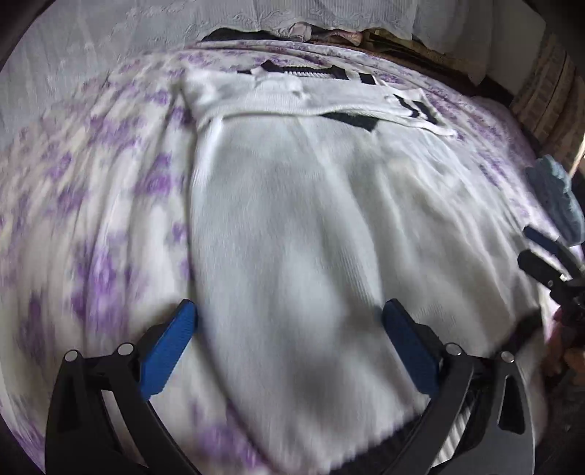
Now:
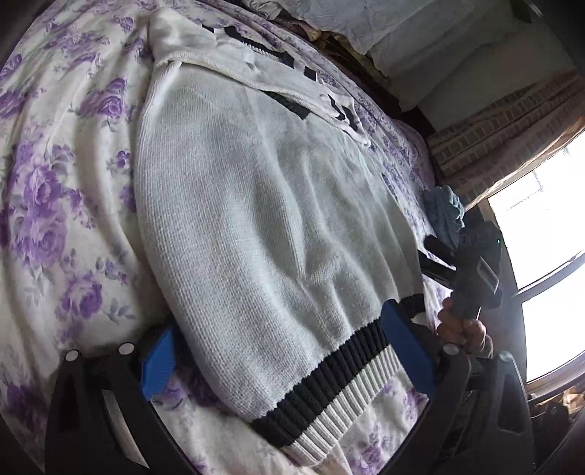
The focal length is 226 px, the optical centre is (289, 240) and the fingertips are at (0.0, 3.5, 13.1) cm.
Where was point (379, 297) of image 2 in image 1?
[486, 331]
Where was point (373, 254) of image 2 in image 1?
[479, 275]
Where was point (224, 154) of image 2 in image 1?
[281, 203]
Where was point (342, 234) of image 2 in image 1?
[438, 259]
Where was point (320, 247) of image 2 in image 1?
[406, 285]
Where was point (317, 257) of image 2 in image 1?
[403, 299]
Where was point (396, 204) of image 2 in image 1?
[501, 197]
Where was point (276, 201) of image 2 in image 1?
[347, 241]
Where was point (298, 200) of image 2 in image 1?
[378, 232]
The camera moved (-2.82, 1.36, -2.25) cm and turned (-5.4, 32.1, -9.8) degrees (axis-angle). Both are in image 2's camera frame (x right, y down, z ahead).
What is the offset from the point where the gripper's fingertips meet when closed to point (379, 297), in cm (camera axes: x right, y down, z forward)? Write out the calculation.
Match in image 1: (486, 331)
Lens distortion: too large to triangulate
Depth ≈ 17.0 cm
Right of the camera ≈ 7.3 cm
Down from the camera ≈ 4.7 cm
Offset = (right, down, depth) - fingertips = (7.3, 4.7, 17.0) - (0.0, 3.5, 13.1) = (7.3, 1.2, 3.9) cm
Would the fingertips close on that exact spot? no
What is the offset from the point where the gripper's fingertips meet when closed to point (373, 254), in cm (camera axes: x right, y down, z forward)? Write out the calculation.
Match in image 1: (479, 275)
Lens distortion: too large to triangulate
Depth ≈ 19.2 cm
Right of the camera ≈ 7.5 cm
Down from the camera ≈ 1.2 cm
Offset = (right, down, depth) - fingertips = (7.5, 1.2, 19.2) - (0.0, 3.5, 13.1) = (7.5, -2.3, 6.1) cm
Would the fingertips close on that exact spot? no
